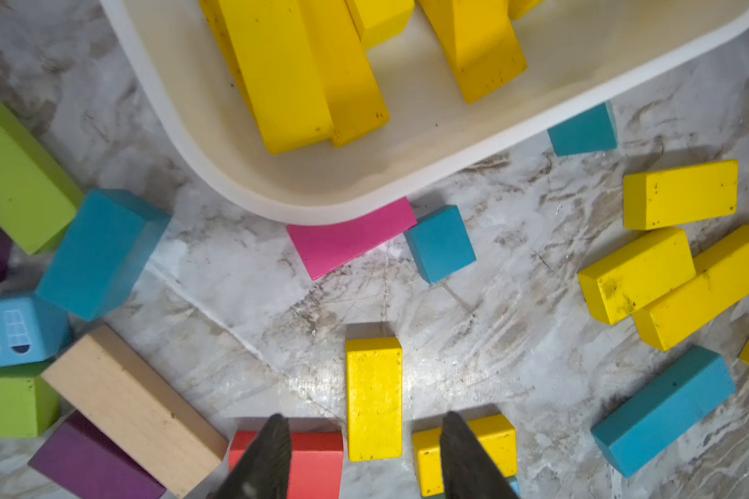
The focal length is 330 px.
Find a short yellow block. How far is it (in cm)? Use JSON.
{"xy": [684, 195], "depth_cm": 18.7}
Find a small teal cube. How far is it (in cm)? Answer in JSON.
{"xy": [115, 229], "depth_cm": 13.8}
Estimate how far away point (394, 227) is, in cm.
16.5
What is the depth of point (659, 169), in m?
0.20
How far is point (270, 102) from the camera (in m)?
0.13
